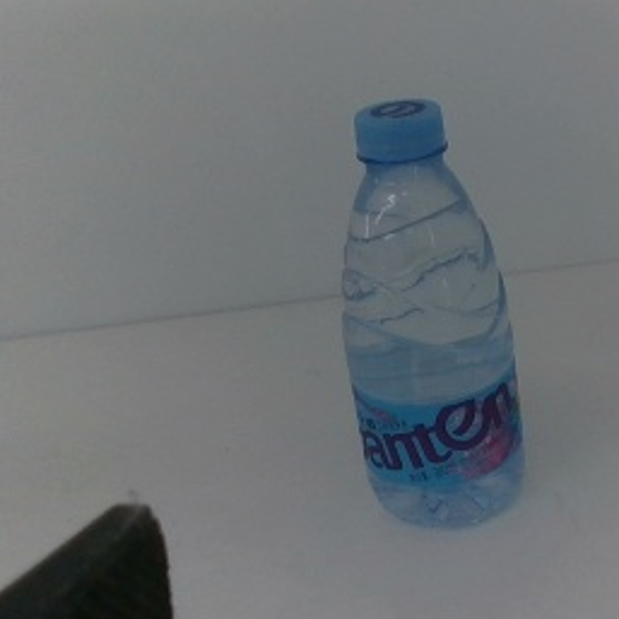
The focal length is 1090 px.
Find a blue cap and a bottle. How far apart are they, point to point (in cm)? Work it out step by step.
Blue cap: at (398, 126), depth ~ 37.4 cm
Bottle: at (425, 319), depth ~ 39.4 cm
Gap across the image ~ 6.7 cm
Depth gap = 39.4 - 37.4 = 2.0 cm
Distance = sqrt(gap across the image**2 + depth gap**2) = sqrt(6.7**2 + 2.0**2) = 7.0 cm
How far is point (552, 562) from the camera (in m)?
0.412
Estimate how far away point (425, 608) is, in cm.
39.6
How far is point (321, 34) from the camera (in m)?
0.592
